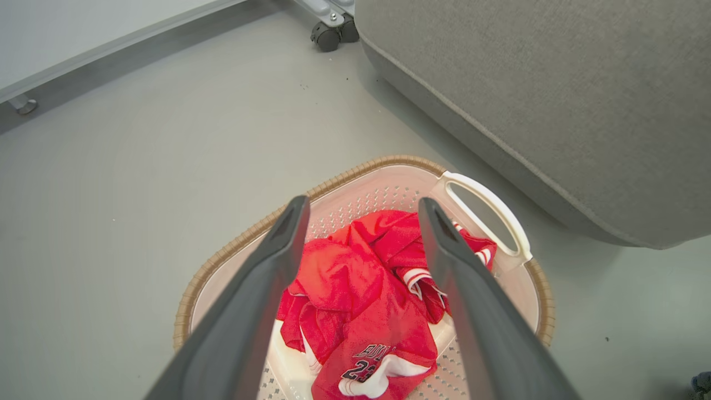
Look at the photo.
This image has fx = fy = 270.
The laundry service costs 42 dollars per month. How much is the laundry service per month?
42 dollars
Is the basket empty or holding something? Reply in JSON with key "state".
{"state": "holding something"}
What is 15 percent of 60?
It is 9
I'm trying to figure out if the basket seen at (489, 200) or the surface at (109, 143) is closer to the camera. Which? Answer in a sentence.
The nearer one is the basket seen at (489, 200).
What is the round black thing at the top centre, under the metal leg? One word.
Caster
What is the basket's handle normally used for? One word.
Carrying
